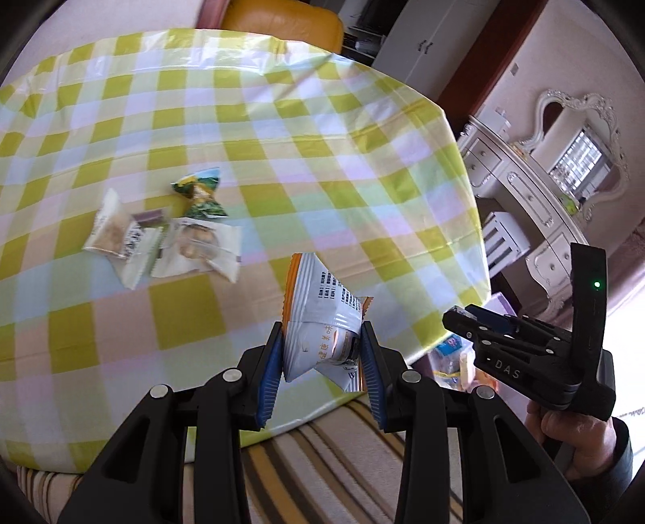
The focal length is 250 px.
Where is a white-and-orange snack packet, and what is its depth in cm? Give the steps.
Position in the image: (321, 313)
Endpoints: (282, 316), (360, 326)
Size in pixels = √((360 - 282)² + (326 - 316)²) = 79 px
Real size ≈ 3.5 cm
Depth = focal length × real size / size in pixels = 250 × 3.5 / 79 = 11.1 cm
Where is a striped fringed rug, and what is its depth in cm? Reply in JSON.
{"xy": [334, 470], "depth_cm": 11.8}
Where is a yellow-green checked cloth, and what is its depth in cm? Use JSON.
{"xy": [334, 161], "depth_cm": 37.0}
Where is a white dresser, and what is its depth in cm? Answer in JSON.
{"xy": [491, 161], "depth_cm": 107.0}
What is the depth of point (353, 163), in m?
0.382
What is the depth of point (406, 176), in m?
0.380
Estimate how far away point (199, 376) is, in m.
0.151
